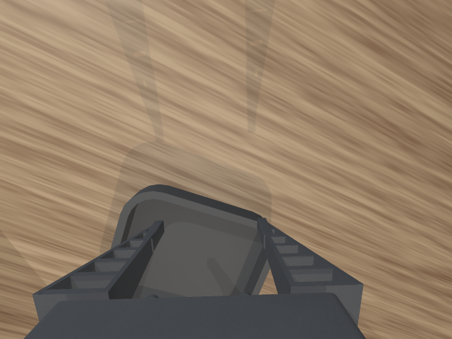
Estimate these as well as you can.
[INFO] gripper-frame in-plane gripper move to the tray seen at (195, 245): Left: 0.02 meters / down: 0.04 meters
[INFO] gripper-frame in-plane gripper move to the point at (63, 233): Left: 0.14 meters / down: 0.02 meters
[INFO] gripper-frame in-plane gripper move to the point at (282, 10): Right: 0.06 meters / up: 0.16 meters
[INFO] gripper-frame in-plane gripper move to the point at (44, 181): Left: 0.14 meters / up: 0.03 meters
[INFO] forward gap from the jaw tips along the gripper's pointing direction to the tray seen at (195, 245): 0.03 meters
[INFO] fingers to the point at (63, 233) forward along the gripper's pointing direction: 0.03 meters
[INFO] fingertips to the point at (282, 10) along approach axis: 0.04 meters
